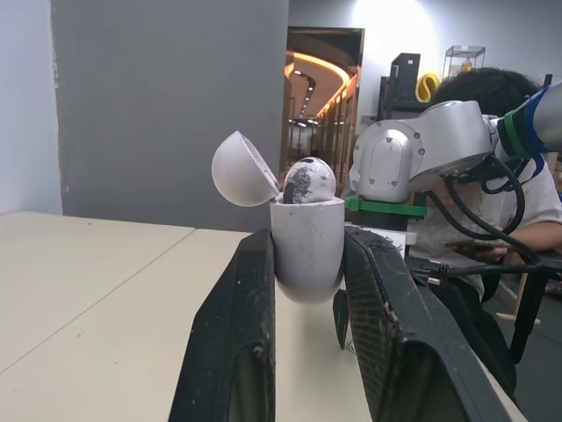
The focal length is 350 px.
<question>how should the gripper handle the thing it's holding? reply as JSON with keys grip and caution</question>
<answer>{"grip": "light, even pressure on both sides of the body", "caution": "keep it upright and don't knock the open lid"}</answer>
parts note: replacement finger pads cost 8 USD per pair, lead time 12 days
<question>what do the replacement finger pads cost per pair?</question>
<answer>8 USD</answer>
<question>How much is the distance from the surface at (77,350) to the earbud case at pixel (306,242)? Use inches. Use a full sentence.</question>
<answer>A string stretched from the surface at (77,350) to the earbud case at pixel (306,242) would measure 12.4 in.</answer>
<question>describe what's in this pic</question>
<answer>A dark two-finger gripper holds a small white rounded container with its lid open over a pale tabletop, with a white robot arm and a dark-haired person at the right.</answer>
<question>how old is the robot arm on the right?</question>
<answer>Can't tell from the photo.</answer>
